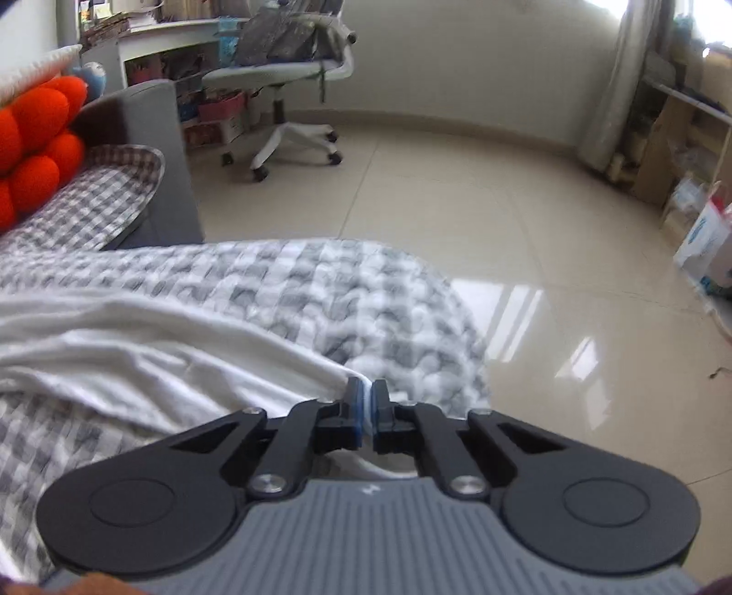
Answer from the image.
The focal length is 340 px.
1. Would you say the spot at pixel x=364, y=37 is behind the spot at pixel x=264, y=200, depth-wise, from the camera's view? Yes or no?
yes
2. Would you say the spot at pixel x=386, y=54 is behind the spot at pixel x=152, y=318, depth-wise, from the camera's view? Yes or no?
yes
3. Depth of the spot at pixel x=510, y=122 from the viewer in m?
approx. 1.66 meters
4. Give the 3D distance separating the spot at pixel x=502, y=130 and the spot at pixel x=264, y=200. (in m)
approx. 1.44 meters
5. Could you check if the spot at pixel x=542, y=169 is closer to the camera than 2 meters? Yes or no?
yes
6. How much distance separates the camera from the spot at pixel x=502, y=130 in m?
approx. 1.70 meters
